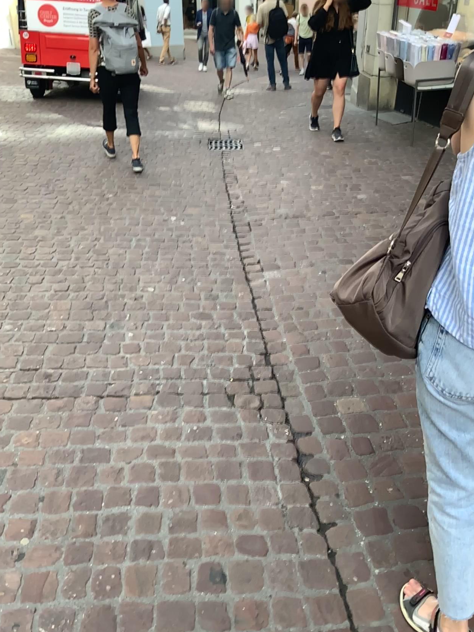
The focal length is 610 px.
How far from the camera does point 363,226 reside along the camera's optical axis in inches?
169

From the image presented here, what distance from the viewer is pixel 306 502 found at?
6.60 ft

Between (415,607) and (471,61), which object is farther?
(415,607)

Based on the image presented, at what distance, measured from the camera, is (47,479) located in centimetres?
202

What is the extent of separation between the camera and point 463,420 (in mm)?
1202

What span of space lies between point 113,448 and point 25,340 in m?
0.92

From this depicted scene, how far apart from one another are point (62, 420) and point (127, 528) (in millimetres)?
612

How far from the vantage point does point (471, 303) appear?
3.49 ft

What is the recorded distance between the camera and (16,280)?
11.1ft

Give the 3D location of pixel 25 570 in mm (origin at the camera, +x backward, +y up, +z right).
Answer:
(-1705, -720, -598)

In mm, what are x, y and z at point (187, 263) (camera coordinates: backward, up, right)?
(-3729, 323, -306)

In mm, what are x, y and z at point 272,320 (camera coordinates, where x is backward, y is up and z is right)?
(-3104, -23, 183)

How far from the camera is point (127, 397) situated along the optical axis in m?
2.46

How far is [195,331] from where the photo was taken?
298 cm

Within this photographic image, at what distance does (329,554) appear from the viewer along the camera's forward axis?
1.82 meters

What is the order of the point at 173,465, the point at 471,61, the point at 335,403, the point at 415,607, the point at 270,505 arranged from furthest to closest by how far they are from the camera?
the point at 335,403, the point at 173,465, the point at 270,505, the point at 415,607, the point at 471,61

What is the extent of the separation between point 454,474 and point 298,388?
50.6 inches

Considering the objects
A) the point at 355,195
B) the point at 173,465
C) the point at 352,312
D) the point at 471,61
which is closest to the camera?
the point at 471,61

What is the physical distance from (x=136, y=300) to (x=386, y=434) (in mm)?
1555

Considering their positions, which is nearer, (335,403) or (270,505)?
(270,505)

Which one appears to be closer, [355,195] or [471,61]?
[471,61]

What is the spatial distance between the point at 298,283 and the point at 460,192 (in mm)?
2462

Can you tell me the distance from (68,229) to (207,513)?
272cm
